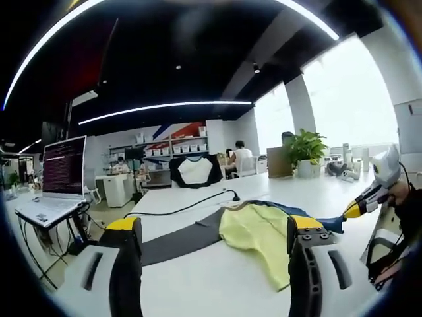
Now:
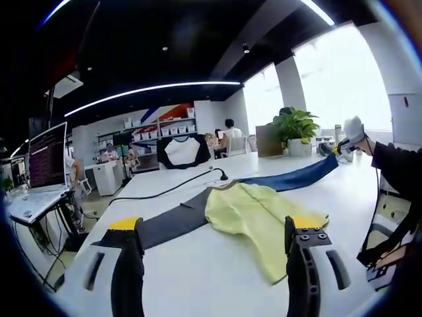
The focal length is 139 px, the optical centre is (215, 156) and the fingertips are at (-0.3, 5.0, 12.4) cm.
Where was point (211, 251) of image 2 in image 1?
[225, 264]
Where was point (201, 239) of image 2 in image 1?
[214, 254]
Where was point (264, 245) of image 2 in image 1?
[272, 259]
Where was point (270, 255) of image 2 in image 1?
[277, 268]
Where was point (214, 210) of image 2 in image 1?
[227, 228]
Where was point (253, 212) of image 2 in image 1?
[263, 231]
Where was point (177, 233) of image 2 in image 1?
[192, 248]
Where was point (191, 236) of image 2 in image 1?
[205, 251]
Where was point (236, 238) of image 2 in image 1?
[247, 254]
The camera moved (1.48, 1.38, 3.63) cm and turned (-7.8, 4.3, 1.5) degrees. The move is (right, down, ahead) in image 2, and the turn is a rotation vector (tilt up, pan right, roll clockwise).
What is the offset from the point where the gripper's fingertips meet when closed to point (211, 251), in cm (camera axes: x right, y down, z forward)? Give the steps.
In image 1: (225, 264)
Lens distortion: too large to triangulate
Estimated depth ≈ 21.6 cm
Right of the camera ≈ -0.7 cm
Down from the camera ≈ 17.6 cm
From the fingertips = (right, down, depth) - fingertips = (-0.7, 17.6, 21.6) - (-0.3, 5.0, 12.4) = (-0.4, 12.6, 9.2) cm
Between the fingers? no
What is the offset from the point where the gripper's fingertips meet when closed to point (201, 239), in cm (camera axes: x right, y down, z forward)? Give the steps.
In image 1: (214, 254)
Lens distortion: too large to triangulate
Estimated depth ≈ 25.4 cm
Right of the camera ≈ -3.0 cm
Down from the camera ≈ 17.3 cm
From the fingertips = (right, down, depth) - fingertips = (-3.0, 17.3, 25.4) - (-0.3, 5.0, 12.4) = (-2.7, 12.3, 13.0) cm
Between the fingers? no
